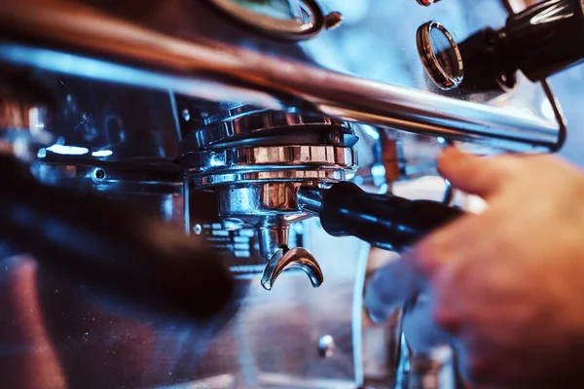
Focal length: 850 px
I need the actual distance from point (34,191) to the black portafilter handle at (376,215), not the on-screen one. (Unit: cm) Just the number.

18.9

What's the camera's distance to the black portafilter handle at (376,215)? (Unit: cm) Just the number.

39.5

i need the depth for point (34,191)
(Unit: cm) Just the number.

45.7

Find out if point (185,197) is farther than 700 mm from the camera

no

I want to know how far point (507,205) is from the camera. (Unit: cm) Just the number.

36.2

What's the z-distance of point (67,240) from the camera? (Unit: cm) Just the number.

47.2

